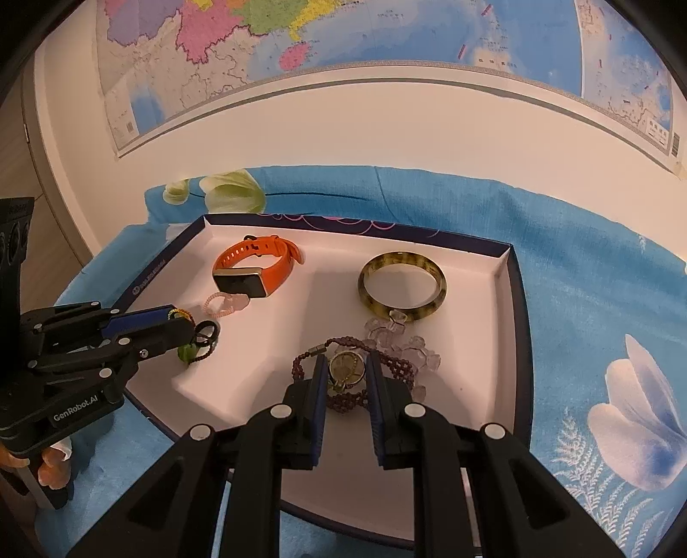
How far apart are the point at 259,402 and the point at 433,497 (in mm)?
114

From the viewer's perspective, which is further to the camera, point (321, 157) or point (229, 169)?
point (229, 169)

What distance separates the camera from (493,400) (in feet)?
0.391

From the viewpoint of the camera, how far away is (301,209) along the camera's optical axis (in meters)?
0.281

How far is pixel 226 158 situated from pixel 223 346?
0.270 m

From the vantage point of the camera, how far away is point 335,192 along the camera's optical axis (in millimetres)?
256

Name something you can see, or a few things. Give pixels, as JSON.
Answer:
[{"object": "tortoiseshell bangle", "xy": [401, 285]}, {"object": "wall map", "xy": [343, 38]}, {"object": "pink ring", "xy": [226, 302]}, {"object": "orange smart band", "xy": [253, 270]}, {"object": "dark red beaded bracelet", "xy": [309, 353]}]

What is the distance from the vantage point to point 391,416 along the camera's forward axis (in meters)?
0.078

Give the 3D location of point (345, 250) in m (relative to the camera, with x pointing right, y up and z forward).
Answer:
(0.001, 0.037, 0.211)

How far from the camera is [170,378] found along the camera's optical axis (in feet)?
0.487

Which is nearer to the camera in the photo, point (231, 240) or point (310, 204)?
point (231, 240)

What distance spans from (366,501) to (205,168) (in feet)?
1.387

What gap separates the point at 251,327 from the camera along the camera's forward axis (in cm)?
17.2

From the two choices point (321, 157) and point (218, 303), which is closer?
point (218, 303)

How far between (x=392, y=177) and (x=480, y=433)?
229mm

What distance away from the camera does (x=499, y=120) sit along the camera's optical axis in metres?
0.163

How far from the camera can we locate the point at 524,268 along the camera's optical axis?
0.602 feet

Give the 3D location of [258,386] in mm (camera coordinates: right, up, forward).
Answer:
(-50, -52, 142)
